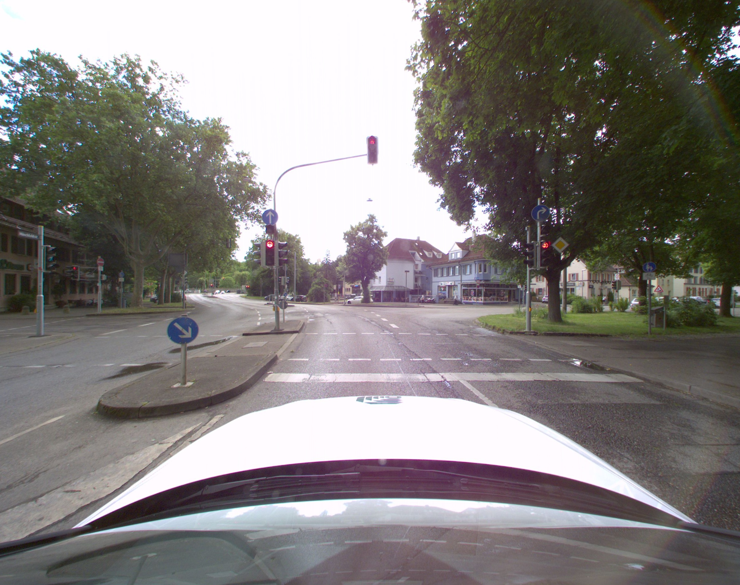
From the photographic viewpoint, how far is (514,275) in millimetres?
14543

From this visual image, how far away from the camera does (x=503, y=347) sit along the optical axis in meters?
7.84

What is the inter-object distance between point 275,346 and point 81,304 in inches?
1326

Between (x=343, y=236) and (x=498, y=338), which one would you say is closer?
(x=498, y=338)

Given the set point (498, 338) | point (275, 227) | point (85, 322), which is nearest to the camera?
point (498, 338)

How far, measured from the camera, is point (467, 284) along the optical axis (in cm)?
4612

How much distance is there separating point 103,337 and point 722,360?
731 inches

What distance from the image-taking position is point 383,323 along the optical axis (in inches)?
538

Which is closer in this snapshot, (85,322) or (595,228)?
(595,228)

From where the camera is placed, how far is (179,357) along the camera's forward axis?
703cm

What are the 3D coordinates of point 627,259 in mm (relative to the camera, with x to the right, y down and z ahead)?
(21539, -2679, 23687)

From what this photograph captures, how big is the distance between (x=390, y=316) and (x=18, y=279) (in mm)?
29666

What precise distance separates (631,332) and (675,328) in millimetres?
3447

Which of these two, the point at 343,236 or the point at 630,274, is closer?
the point at 630,274

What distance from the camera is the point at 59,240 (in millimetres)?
26176

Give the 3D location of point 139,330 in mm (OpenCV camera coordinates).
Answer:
(-10402, 1735, 12197)

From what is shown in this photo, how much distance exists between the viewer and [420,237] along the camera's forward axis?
6672cm

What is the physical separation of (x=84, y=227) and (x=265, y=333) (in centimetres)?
2754

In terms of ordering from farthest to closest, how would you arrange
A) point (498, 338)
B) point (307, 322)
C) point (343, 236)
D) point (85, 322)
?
point (343, 236) > point (85, 322) > point (307, 322) > point (498, 338)

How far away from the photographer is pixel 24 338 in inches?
388

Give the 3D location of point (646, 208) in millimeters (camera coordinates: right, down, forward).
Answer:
(8635, -2584, 8822)

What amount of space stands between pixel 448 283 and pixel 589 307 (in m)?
25.4

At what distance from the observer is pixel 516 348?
25.5ft
